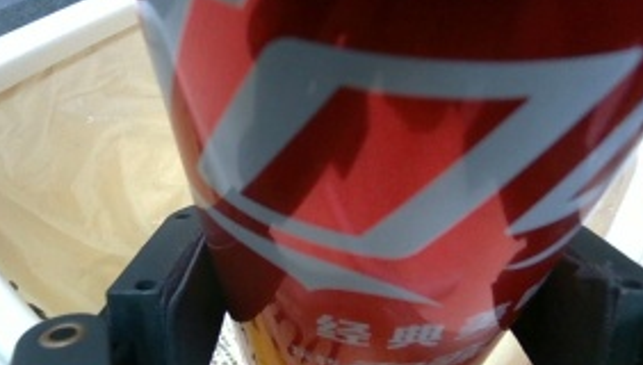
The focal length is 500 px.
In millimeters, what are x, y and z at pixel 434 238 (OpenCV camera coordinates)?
(12, 6, 53)

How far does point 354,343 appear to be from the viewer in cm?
6.9

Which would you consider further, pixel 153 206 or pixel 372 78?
pixel 153 206

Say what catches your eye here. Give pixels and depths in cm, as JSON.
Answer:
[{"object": "bin", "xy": [3, 147], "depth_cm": 14.2}, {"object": "can", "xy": [413, 147], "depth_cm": 4.4}]

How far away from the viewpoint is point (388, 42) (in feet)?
0.122

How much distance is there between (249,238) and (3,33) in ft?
4.936

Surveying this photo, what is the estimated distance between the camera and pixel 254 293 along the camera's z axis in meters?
0.070

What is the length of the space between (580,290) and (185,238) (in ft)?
0.215

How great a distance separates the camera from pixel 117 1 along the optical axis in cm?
14.9

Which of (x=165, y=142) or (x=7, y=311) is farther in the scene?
(x=165, y=142)

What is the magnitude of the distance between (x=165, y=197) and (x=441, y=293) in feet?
0.567

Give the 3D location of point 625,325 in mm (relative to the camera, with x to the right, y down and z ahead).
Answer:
(44, 21, 70)

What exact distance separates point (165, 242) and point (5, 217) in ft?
0.302

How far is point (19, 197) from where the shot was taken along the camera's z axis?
0.152 meters

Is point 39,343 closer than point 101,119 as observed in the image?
Yes

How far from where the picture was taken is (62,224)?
170 mm

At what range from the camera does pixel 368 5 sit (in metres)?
0.036

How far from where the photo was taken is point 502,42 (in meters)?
0.036
